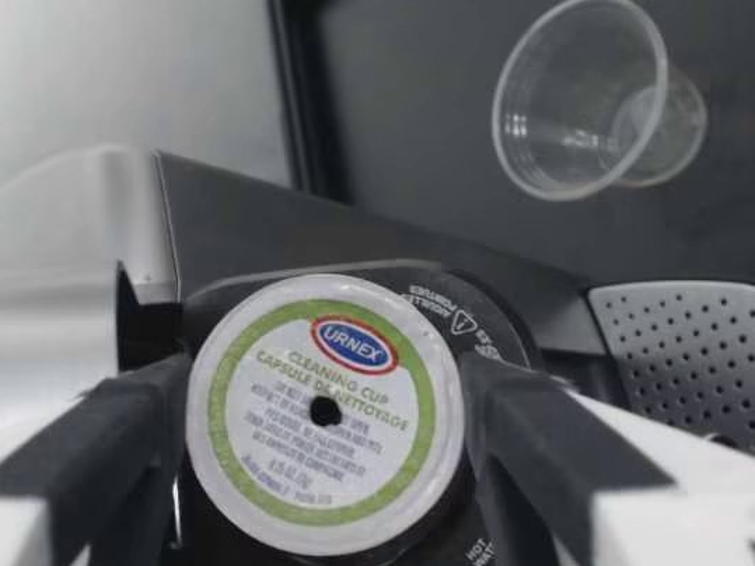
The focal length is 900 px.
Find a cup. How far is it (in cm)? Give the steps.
Location: (594, 111)
Edges: (493, 114), (687, 78)
Size in the image = sqrt((687 - 493)^2 + (114 - 78)^2) = 197 px
Physical size: about 9.4 cm
Depth = focal length * physical size / size in the image = 900 * 9.4 / 197 = 42.9 cm
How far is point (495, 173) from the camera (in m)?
0.517
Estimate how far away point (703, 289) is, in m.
0.397
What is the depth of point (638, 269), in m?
0.446
